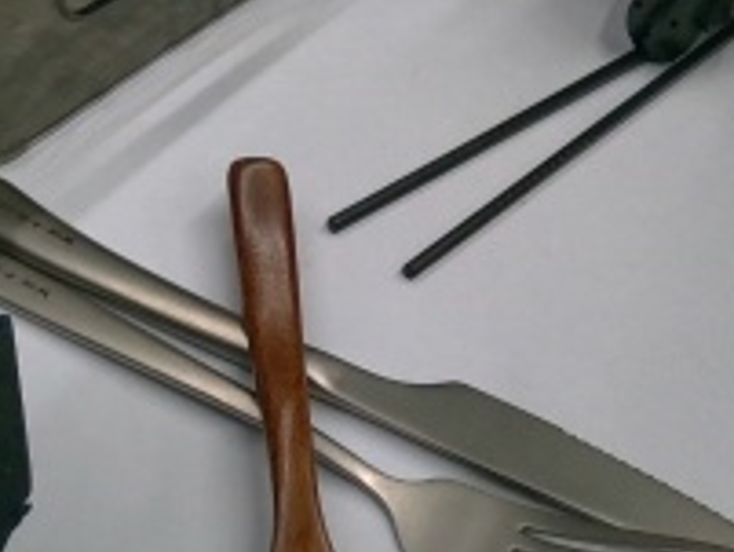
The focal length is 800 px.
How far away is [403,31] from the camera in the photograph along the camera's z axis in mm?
311

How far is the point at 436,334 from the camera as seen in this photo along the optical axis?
0.673 ft

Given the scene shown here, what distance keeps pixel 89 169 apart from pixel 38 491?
10.5 centimetres

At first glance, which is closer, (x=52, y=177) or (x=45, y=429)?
(x=45, y=429)

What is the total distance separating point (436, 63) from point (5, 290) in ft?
0.582

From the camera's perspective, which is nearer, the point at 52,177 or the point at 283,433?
the point at 283,433

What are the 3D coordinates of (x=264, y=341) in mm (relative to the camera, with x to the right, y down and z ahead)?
(-23, 15, 177)

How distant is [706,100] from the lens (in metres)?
0.307

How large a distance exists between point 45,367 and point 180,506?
0.048 m

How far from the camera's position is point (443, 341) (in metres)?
0.204

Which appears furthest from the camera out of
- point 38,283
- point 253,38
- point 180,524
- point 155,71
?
point 253,38

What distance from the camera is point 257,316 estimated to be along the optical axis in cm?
18.1

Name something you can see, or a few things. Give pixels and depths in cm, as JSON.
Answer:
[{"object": "wooden spoon", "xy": [293, 458], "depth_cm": 15.7}, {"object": "fork", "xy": [421, 513], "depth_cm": 16.6}]

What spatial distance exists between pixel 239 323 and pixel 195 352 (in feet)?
0.041

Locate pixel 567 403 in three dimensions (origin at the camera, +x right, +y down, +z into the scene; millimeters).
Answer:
(49, 31, 196)

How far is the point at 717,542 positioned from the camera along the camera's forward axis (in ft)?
0.543

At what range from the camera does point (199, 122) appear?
9.95 inches

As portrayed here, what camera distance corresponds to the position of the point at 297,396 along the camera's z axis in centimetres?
16.9
